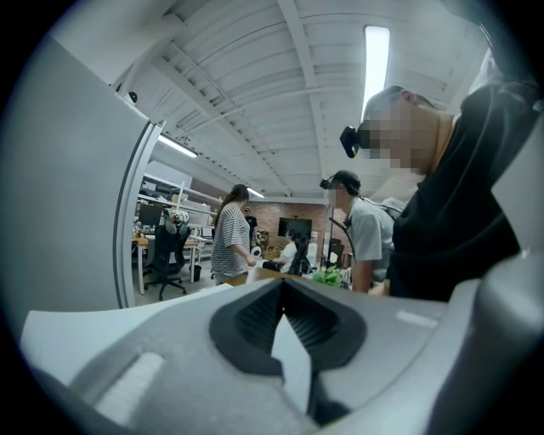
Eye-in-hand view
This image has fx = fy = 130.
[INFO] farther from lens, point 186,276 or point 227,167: point 227,167
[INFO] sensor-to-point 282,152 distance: 8.6 feet
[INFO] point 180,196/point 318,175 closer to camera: point 180,196
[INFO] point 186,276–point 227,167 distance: 9.5 feet
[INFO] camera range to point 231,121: 6.0 feet
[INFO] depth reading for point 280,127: 6.4 feet
